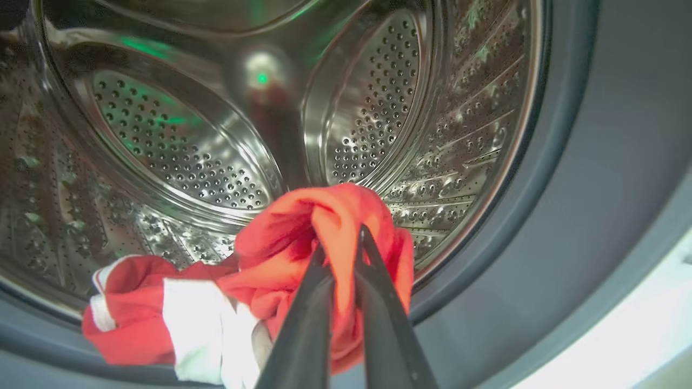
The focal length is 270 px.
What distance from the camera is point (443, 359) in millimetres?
161

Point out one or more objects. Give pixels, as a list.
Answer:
- steel drum (179, 146)
- grey gasket (567, 189)
